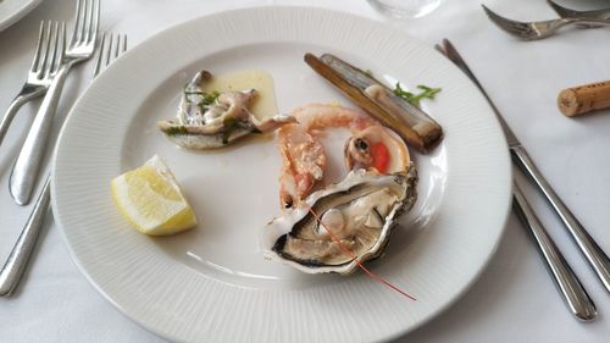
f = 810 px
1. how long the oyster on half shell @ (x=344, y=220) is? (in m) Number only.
0.092
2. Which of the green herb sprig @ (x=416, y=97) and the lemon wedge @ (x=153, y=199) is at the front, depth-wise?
lemon wedge
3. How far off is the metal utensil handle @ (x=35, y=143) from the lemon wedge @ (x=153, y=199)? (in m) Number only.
0.105
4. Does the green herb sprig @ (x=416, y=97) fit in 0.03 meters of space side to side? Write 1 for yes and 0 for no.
1
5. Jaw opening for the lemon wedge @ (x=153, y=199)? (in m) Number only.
0.038
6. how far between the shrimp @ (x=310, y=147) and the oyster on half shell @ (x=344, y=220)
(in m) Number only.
0.077
